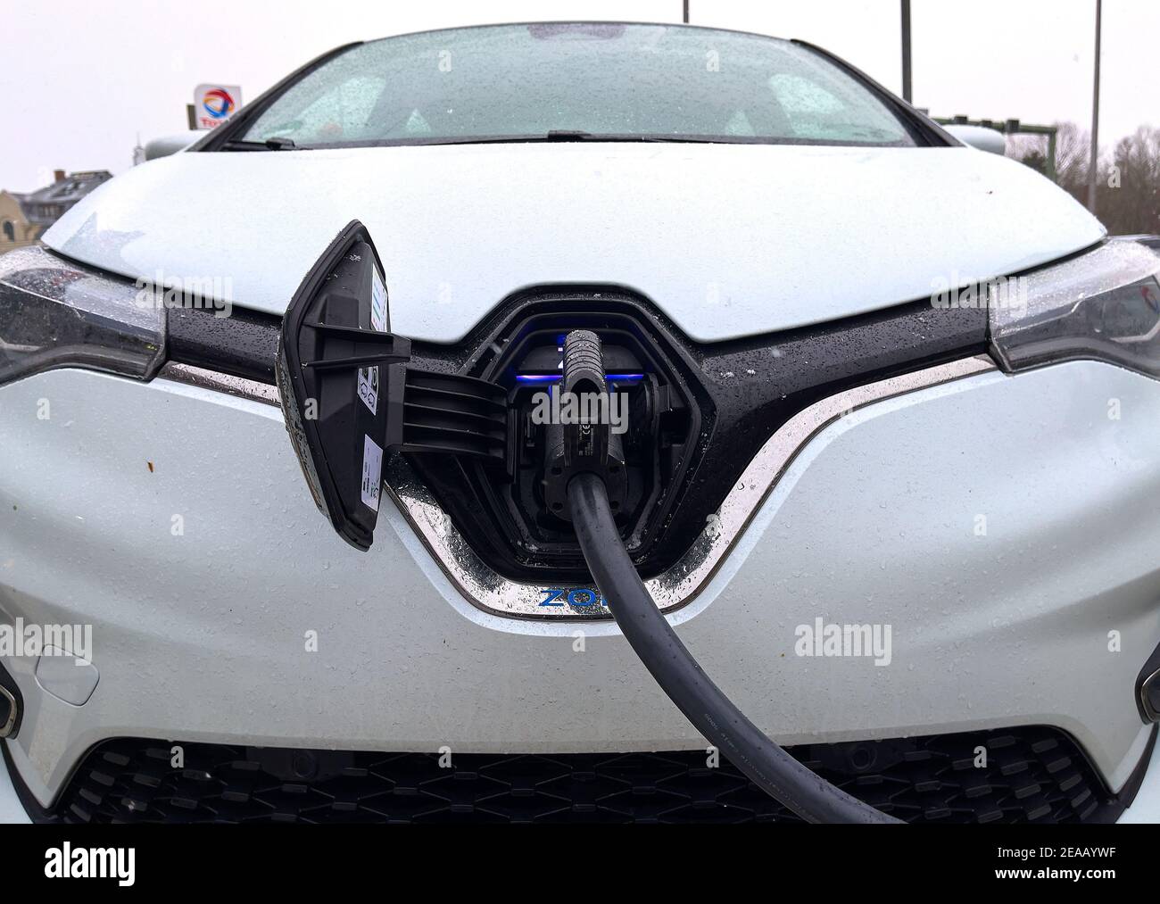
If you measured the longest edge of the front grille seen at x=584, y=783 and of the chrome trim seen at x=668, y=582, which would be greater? front grille
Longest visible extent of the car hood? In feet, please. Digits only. 4.2
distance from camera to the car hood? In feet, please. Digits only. 5.2
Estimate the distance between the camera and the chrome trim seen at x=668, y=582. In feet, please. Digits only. 4.7
